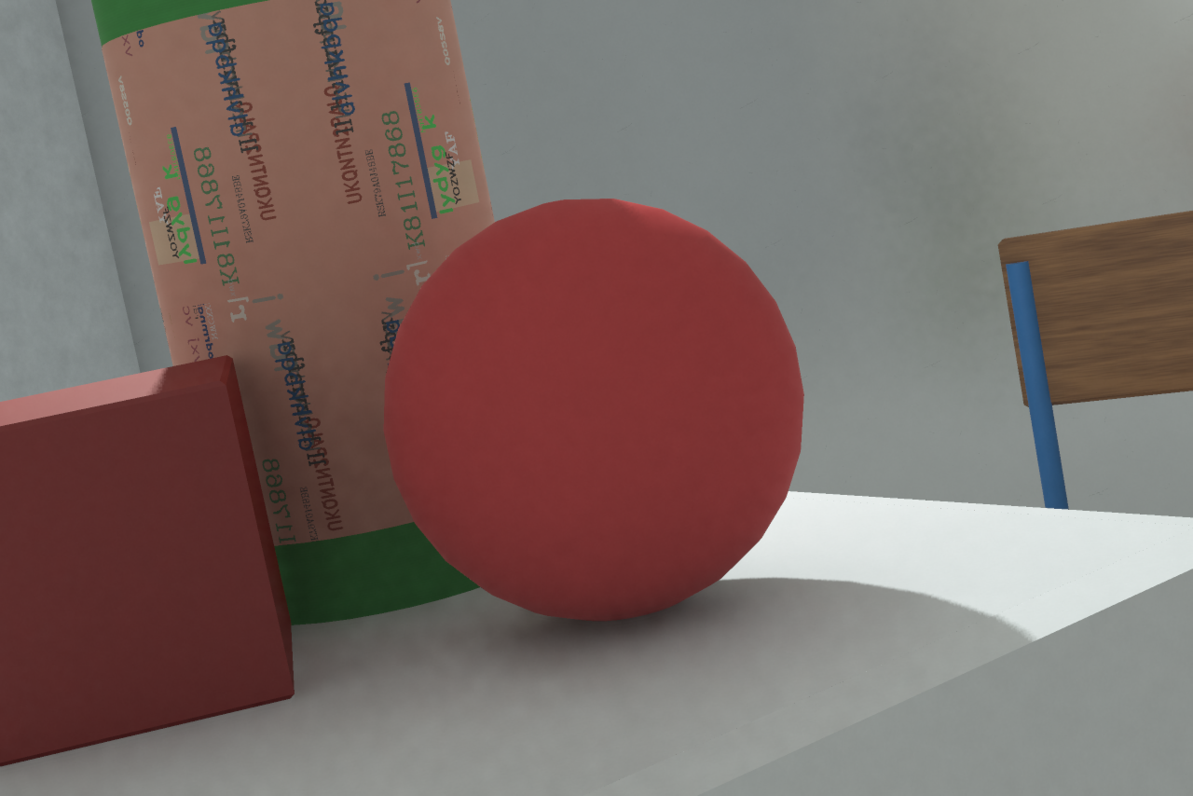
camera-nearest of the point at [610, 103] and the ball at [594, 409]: the ball at [594, 409]
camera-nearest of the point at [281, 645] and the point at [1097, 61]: the point at [281, 645]
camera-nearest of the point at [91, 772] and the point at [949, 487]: the point at [91, 772]
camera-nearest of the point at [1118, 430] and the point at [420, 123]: the point at [420, 123]
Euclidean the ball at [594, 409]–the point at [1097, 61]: 3.53 m
